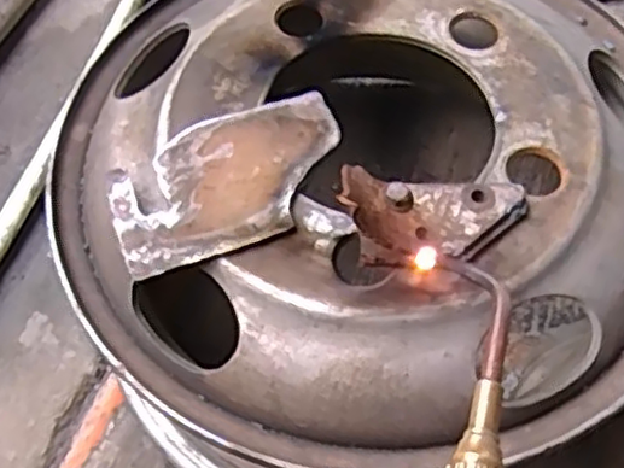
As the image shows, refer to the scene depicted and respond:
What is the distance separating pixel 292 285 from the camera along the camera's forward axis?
461 millimetres

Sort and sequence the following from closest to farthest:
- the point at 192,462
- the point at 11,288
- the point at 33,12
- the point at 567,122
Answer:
the point at 567,122 → the point at 192,462 → the point at 11,288 → the point at 33,12

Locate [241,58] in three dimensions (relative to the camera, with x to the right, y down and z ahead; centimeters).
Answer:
(-4.8, -12.0, 55.2)

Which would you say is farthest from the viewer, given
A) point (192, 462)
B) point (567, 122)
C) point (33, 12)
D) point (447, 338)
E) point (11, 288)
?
point (33, 12)

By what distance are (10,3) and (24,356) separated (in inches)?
15.92

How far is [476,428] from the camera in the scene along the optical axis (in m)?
0.363

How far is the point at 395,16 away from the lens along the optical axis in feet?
1.875

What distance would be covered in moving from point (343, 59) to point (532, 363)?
1.224 ft

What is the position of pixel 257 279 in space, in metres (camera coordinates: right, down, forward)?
(-0.031, 0.026, 0.464)

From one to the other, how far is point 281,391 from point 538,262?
163mm

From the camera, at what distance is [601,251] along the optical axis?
1.573ft

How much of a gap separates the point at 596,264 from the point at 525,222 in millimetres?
48

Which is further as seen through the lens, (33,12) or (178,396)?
(33,12)

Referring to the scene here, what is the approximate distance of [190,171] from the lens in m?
0.496

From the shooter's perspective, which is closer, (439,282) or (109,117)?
(439,282)

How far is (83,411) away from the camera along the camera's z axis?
2.113ft

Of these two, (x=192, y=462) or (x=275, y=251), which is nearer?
(x=275, y=251)

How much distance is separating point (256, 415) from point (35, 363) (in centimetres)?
27.8

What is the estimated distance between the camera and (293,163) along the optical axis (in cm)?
49.5

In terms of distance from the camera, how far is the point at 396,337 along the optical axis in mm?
449

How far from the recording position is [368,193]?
0.465 metres

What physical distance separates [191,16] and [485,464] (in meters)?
0.405

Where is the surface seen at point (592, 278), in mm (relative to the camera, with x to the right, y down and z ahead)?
(162, 25, 473)
